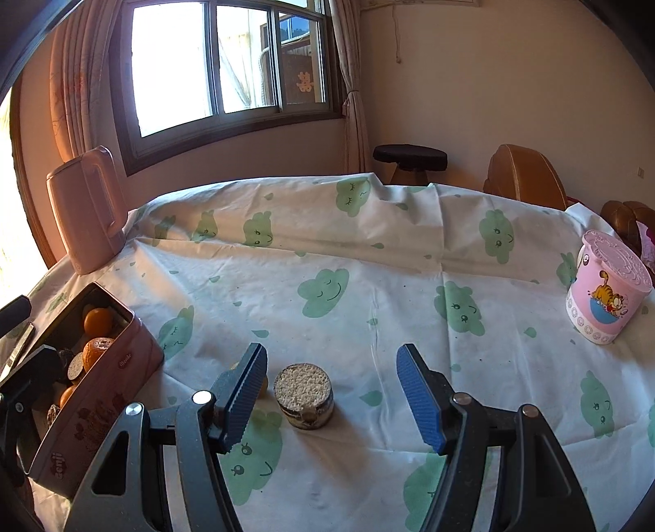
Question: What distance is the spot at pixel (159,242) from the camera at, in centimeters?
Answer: About 32.5 centimeters.

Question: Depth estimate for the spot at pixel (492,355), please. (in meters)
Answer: Depth: 0.157 meters.

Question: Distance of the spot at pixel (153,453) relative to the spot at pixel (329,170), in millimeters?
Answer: It's about 2186 millimeters.

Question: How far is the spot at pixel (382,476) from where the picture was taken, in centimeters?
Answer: Its depth is about 10.5 centimeters.

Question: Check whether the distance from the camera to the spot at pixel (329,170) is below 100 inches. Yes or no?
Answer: yes

